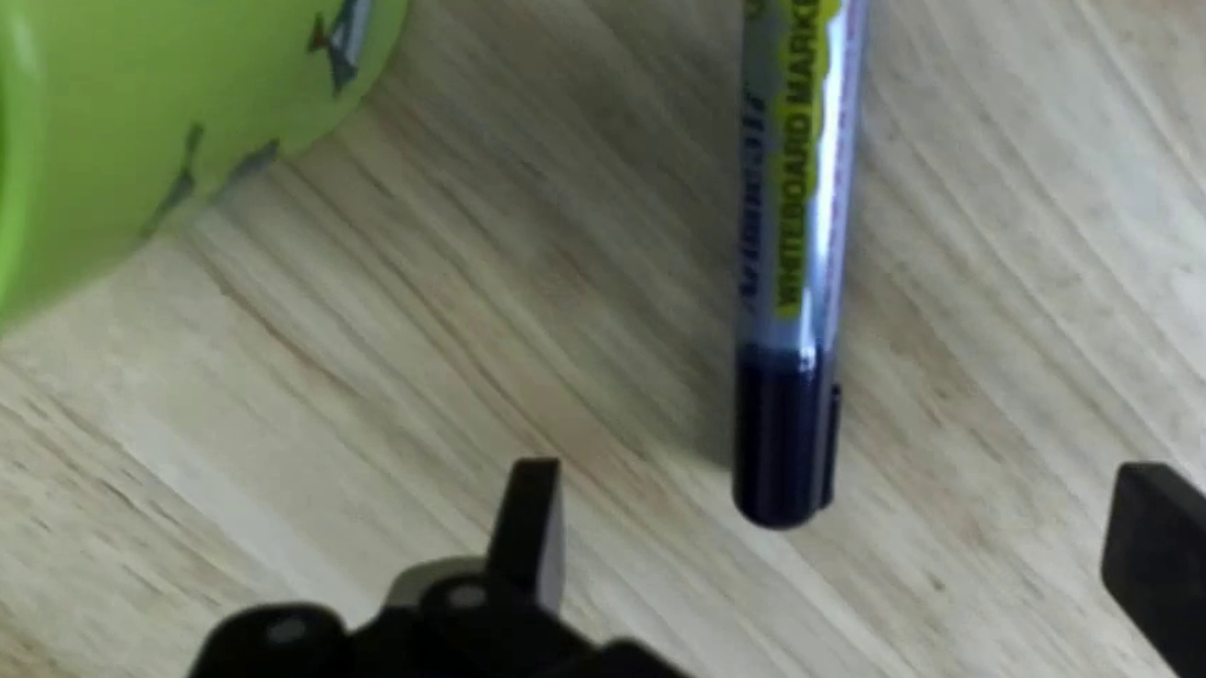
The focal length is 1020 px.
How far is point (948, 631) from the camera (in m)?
0.216
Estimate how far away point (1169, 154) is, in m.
0.165
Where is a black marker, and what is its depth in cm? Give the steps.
Position in the image: (803, 222)
Endpoints: (741, 197), (849, 202)
Span in pixels = sqrt((849 - 741)**2 + (202 - 197)**2) = 108 px
Physical span ~ 1.7 cm
Distance from the camera = focal length * physical span / span in pixels = 1020 * 1.7 / 108 = 16.1 cm
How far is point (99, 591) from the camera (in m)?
0.248
